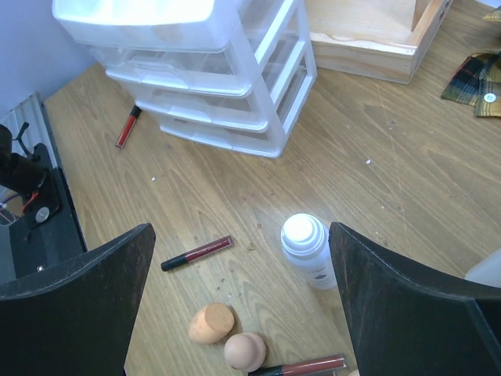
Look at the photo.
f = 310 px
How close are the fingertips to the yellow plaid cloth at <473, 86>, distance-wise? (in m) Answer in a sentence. The gap between the jaw tips and the yellow plaid cloth at <473, 86> is about 0.406 m.
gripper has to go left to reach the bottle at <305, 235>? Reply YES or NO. NO
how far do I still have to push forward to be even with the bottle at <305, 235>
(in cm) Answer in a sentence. Projected onto the approach axis, the distance from the fingertips to the bottle at <305, 235> comes to 3.7 cm.
